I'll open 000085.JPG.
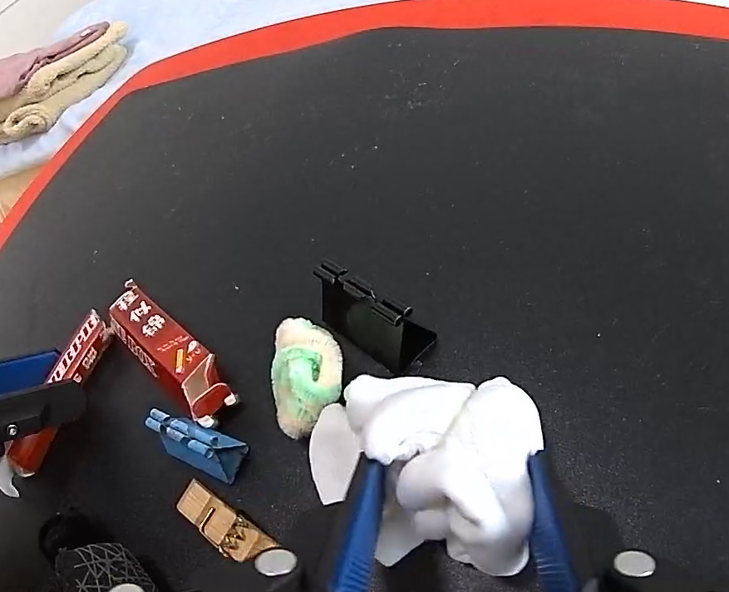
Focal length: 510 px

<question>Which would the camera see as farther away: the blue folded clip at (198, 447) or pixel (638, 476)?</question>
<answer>The blue folded clip at (198, 447)</answer>
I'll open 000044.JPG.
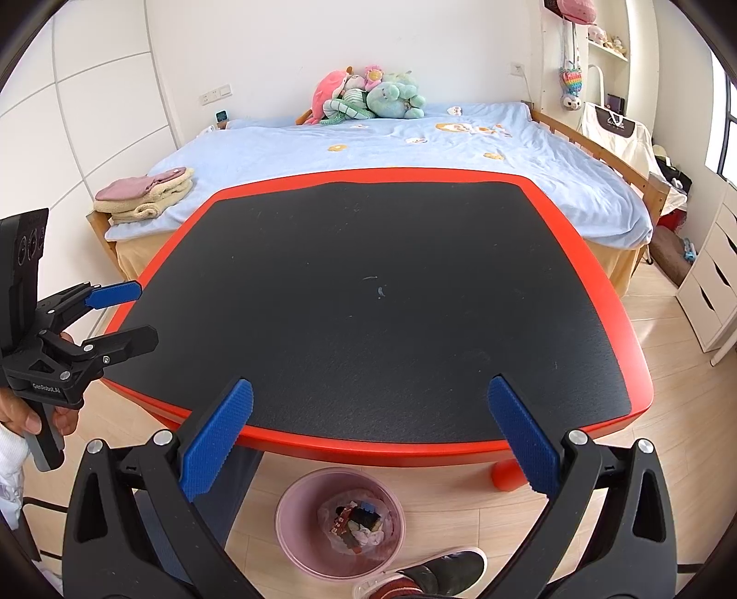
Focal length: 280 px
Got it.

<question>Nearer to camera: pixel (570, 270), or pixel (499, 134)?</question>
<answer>Pixel (570, 270)</answer>
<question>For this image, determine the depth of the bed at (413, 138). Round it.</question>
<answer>36 in</answer>
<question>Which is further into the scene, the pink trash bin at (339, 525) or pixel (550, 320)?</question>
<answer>The pink trash bin at (339, 525)</answer>
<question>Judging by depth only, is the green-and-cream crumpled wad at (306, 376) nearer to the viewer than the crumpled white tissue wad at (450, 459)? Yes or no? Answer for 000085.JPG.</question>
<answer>No</answer>
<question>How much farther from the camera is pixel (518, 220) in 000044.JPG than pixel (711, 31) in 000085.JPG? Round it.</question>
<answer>5 in</answer>
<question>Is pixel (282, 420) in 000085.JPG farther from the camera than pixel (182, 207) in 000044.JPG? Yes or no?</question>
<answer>No</answer>
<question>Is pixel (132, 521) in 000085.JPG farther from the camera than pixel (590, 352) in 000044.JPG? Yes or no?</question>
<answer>No</answer>
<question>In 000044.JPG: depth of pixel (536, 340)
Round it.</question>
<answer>9 in</answer>
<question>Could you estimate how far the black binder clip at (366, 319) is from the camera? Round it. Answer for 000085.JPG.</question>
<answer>6 in</answer>
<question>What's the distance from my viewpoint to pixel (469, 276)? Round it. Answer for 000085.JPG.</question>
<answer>7 in</answer>
